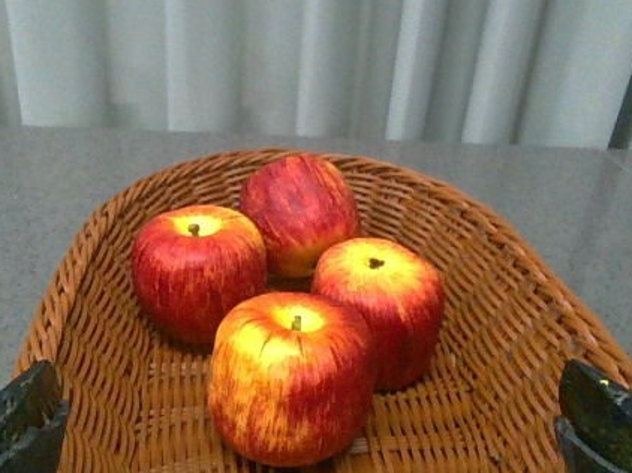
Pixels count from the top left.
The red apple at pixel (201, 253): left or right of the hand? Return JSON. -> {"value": "left"}
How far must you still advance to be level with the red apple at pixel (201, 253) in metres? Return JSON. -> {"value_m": 0.174}
